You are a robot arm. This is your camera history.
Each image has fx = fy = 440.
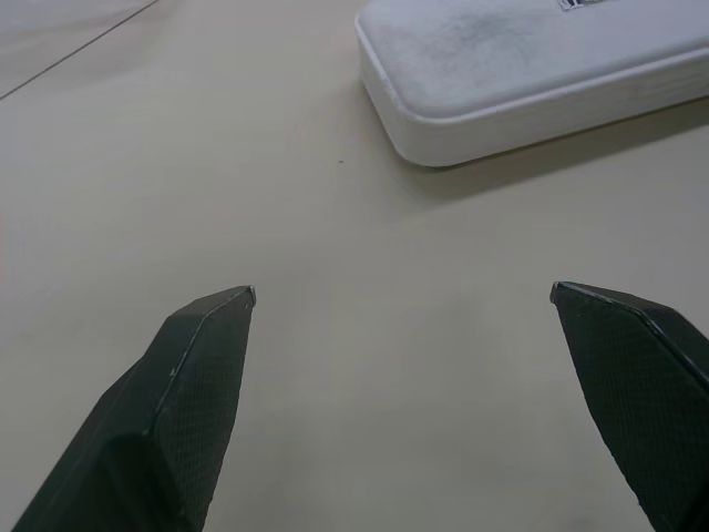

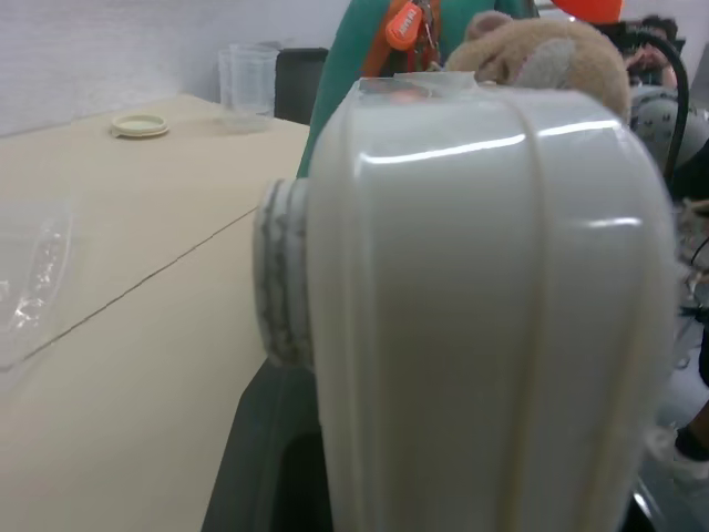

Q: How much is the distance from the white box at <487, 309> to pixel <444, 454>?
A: 2.0 centimeters
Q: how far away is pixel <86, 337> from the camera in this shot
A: 31.5 centimeters
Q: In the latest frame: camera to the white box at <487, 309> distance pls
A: 5.2 centimeters
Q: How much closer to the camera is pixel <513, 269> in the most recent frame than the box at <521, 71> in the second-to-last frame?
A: 8.5 centimeters
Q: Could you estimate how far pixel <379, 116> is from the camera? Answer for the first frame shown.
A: 17.6 centimeters
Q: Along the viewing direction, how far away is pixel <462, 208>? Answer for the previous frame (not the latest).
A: 15.1 centimeters
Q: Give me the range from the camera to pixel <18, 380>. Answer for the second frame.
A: 27.9 centimeters
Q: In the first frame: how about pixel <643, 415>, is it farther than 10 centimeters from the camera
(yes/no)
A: no
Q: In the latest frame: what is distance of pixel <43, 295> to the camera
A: 34.3 centimeters
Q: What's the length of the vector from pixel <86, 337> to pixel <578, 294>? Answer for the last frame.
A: 34.8 centimeters
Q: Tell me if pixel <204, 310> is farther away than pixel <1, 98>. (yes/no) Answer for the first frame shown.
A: no
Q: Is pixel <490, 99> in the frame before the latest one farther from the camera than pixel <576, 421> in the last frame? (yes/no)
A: yes
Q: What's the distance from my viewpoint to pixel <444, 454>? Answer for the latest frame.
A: 5.6 centimeters
